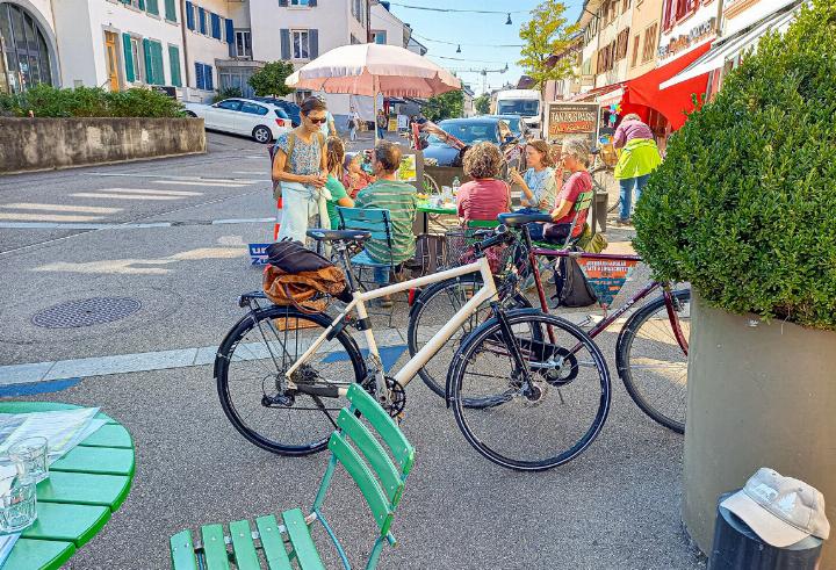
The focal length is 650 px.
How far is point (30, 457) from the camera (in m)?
1.76
